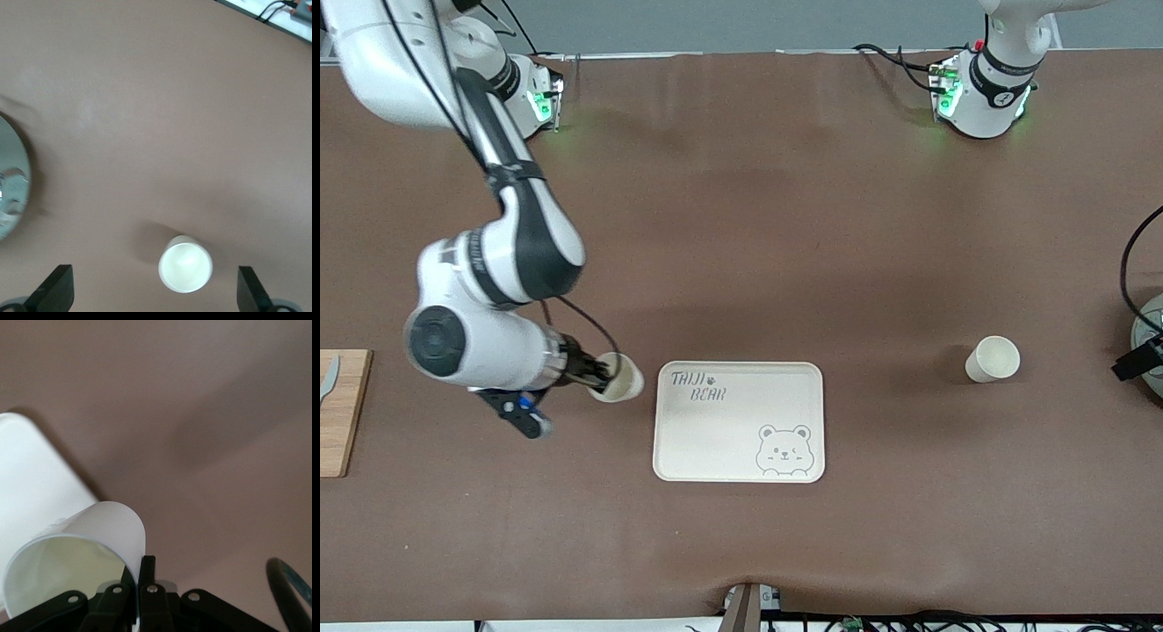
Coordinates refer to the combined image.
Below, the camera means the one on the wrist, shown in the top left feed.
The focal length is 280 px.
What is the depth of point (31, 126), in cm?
48.1
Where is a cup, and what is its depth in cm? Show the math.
Pixel: (185, 265)
Edge pixels: (166, 286), (202, 246)
Size in the image = sqrt((202 - 166)**2 + (286 - 246)**2) = 54 px
Physical size ~ 8.2 cm
Distance from the camera = focal length * physical size / size in the image = 280 * 8.2 / 54 = 42.5 cm
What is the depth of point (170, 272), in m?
0.426
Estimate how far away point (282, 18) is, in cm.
47.4
